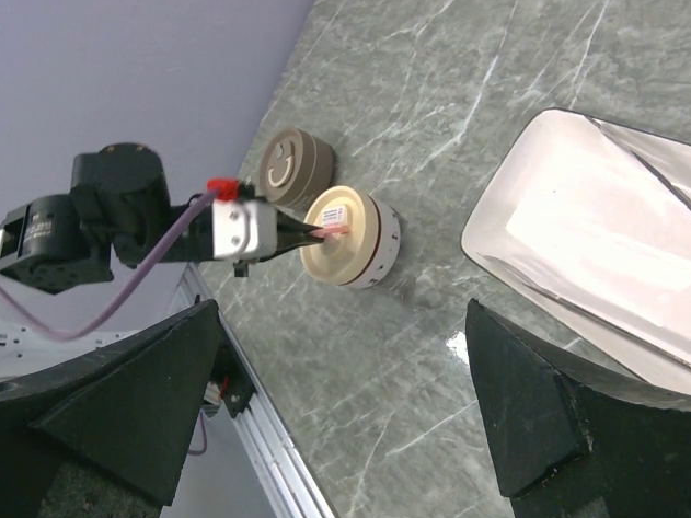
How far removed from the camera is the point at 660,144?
307 mm

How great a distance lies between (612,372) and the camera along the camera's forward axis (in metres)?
0.084

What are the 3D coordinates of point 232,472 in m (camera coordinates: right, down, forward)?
(-0.176, 0.334, 0.675)

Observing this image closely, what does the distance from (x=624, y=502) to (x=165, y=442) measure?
0.100 m

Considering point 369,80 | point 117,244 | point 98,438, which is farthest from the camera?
point 369,80

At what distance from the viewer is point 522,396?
96 mm

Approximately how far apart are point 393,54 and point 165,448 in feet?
1.952

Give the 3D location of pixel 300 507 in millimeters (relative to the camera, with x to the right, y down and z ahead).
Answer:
(-57, 317, 548)

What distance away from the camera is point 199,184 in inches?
34.27

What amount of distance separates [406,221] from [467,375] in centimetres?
19.0

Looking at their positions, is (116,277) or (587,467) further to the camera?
(116,277)

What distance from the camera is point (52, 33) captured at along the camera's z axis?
0.647 m

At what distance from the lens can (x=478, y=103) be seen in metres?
0.470

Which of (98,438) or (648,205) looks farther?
(648,205)

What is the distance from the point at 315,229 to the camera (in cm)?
48.4

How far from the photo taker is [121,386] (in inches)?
3.54

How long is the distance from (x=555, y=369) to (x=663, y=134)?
34.6cm

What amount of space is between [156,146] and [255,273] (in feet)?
1.007

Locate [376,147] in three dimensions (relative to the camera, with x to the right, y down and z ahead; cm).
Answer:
(4.1, -15.0, 57.7)

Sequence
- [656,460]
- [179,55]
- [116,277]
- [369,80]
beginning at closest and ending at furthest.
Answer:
[656,460], [369,80], [179,55], [116,277]

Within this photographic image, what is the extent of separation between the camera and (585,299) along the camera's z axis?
33.9 cm

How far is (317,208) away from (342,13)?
38.7cm

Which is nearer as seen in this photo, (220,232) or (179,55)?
(220,232)
